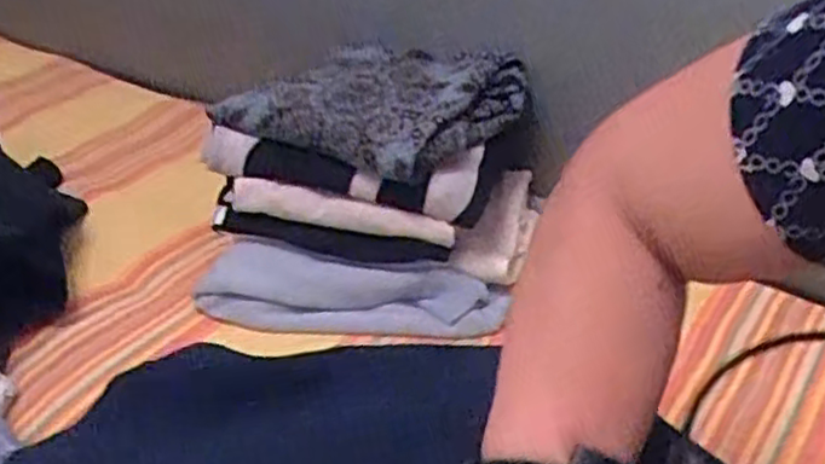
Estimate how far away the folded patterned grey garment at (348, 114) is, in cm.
72.4
